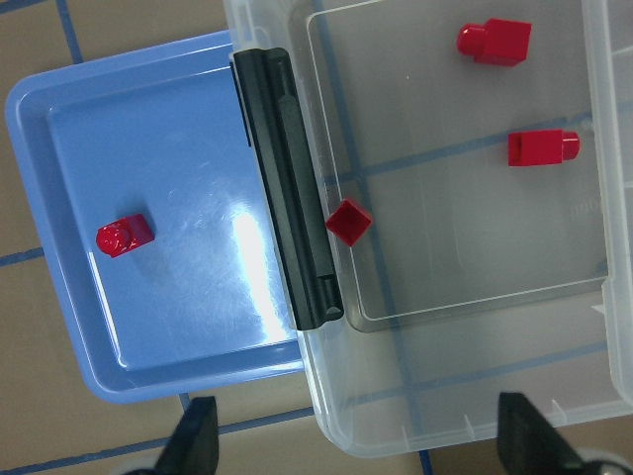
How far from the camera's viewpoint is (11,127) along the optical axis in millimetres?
430

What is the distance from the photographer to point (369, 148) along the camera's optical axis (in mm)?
449

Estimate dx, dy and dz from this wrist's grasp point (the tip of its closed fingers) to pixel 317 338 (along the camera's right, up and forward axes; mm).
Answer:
(-13, -8, 139)

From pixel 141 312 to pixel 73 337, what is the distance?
68mm

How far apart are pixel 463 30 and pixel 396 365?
327 mm

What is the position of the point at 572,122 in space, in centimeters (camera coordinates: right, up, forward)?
(24.2, 11.2, 43.8)

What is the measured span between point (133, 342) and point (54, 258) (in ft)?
0.38

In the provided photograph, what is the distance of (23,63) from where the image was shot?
0.45 meters

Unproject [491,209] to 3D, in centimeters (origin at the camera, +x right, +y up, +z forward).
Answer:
(17.0, 3.0, 45.3)

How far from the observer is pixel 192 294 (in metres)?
0.48

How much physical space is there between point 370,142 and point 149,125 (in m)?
0.22

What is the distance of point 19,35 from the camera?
0.44m

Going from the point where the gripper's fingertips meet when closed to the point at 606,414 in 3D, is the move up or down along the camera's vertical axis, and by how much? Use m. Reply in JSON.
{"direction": "down", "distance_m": 0.065}

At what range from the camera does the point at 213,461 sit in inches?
5.55

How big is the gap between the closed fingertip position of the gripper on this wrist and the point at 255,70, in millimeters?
199

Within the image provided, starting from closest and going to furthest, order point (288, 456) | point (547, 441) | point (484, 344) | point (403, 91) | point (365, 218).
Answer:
point (547, 441) → point (365, 218) → point (403, 91) → point (484, 344) → point (288, 456)

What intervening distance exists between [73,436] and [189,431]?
1.585 feet

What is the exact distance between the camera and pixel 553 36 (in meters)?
0.43

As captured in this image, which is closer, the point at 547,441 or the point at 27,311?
the point at 547,441

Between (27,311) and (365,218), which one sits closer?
(365,218)

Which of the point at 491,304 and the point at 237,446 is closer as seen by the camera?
the point at 491,304

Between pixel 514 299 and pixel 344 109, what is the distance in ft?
0.84

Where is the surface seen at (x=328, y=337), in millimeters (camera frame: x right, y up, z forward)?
(7, -67, 313)

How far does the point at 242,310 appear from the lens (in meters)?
0.48

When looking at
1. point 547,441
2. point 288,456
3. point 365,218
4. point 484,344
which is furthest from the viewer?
point 288,456

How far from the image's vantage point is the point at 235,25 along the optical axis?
277mm

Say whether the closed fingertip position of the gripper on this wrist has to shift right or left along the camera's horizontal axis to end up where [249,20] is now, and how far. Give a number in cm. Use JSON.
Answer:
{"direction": "left", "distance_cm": 5.4}
